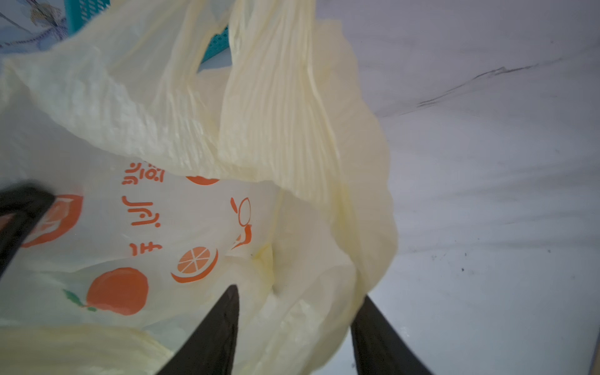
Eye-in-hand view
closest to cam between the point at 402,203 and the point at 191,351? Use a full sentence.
Between the point at 402,203 and the point at 191,351, the one that comes first in depth is the point at 191,351.
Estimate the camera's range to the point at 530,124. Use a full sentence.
In camera coordinates, the point at 530,124 has a depth of 23.8 centimeters.
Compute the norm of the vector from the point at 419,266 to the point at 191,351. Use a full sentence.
The point at 419,266 and the point at 191,351 sit about 29.2 centimeters from each other.
